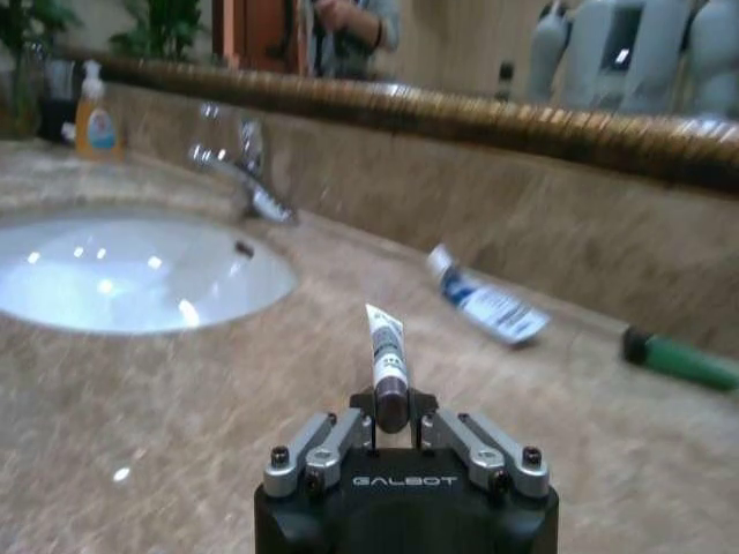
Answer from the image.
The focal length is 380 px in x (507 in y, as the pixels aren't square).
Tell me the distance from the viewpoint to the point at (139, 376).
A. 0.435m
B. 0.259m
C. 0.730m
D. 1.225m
B. 0.259m
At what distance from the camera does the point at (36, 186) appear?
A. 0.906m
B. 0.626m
B. 0.626m
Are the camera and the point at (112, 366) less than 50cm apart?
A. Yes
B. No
A. Yes
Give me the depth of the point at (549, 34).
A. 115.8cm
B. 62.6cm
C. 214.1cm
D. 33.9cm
A. 115.8cm
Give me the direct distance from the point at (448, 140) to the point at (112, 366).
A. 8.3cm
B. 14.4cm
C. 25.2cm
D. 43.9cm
D. 43.9cm
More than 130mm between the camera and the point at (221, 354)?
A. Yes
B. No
A. Yes
